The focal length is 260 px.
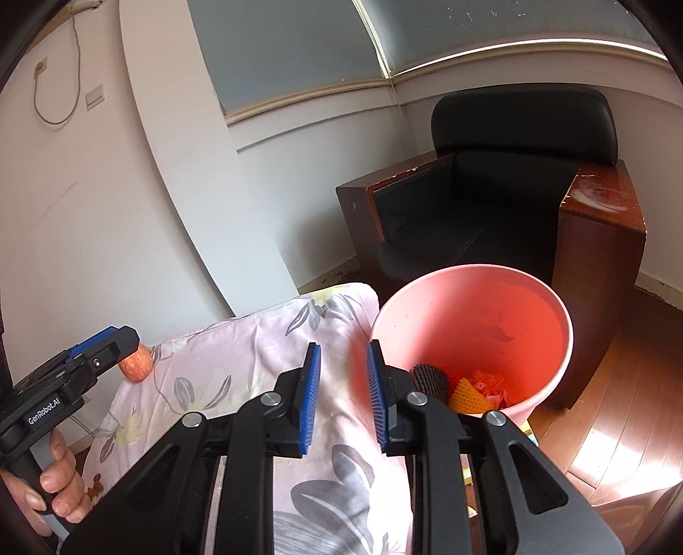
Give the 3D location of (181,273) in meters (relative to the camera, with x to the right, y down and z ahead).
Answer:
(-0.646, -0.031, 0.912)

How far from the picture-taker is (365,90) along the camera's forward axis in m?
1.106

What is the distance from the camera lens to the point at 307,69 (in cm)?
95.4

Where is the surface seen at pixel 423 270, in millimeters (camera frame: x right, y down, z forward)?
(211, -27, 671)

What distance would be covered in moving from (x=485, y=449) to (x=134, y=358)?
55.0 centimetres

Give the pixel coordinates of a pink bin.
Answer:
(551,372)

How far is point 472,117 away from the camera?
802 mm

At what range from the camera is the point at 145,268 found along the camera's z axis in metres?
0.828

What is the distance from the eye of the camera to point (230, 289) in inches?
36.75

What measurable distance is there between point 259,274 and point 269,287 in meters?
0.069

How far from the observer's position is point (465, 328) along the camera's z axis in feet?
1.197

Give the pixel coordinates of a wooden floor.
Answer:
(619, 410)

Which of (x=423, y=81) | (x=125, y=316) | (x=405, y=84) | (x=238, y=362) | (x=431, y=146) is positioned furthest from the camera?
(x=431, y=146)

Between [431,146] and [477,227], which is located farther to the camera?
[431,146]

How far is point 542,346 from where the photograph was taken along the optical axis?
9.65 inches

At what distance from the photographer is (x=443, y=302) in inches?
13.80

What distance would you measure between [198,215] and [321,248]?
67.8cm

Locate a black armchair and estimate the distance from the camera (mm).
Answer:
[491, 214], 766 mm

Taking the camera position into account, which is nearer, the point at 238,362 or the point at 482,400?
the point at 482,400

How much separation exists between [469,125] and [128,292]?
1.536 meters
